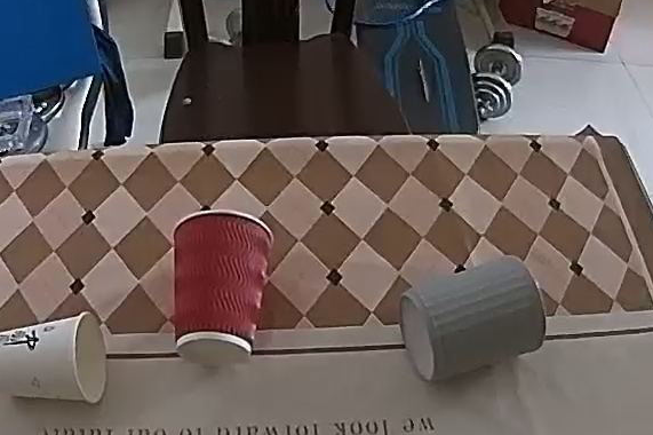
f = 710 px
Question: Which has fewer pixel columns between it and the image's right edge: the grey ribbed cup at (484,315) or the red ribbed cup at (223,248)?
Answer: the grey ribbed cup

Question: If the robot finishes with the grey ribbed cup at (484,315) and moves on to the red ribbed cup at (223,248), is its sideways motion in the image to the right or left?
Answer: left

